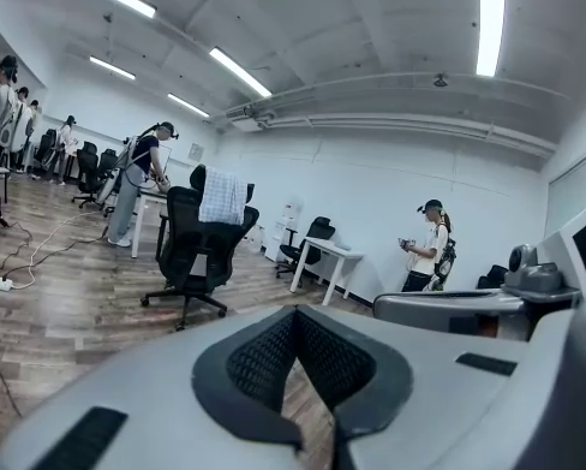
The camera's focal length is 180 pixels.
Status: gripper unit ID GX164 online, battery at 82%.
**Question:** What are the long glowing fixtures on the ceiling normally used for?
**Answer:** They are normally used to light up the room.

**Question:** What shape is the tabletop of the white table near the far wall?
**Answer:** The tabletop is rectangular.

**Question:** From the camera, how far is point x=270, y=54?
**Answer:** 228 centimeters

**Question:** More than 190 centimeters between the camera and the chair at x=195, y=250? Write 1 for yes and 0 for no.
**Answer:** 0

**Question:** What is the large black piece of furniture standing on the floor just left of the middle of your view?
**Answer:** It is an office chair on wheels.

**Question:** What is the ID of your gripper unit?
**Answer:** GX164

